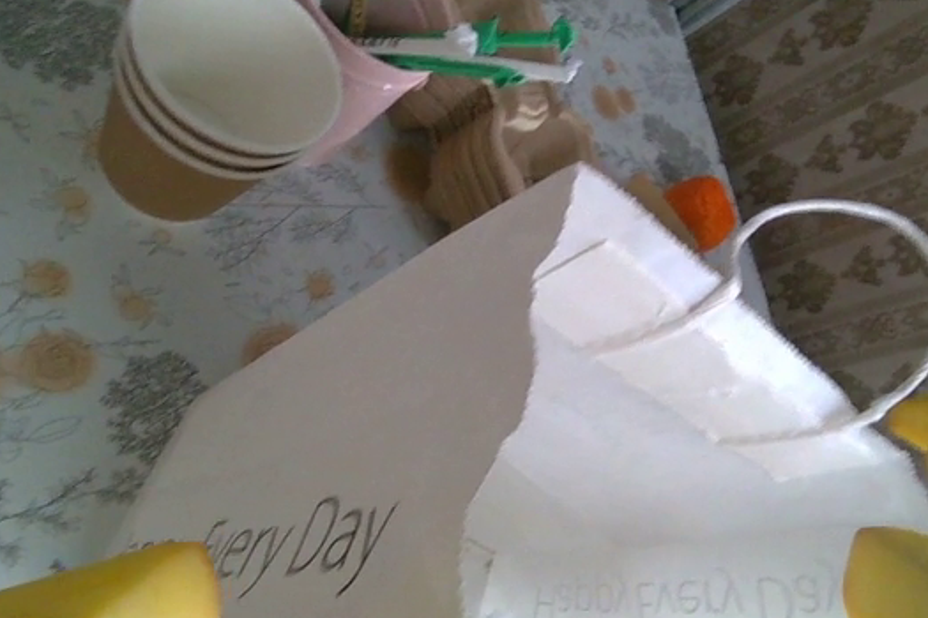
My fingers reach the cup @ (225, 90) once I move 0.152 m to the left, 0.023 m up and 0.294 m forward.
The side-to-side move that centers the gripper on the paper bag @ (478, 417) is 0.010 m to the left.
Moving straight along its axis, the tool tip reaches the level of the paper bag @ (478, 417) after 0.045 m.
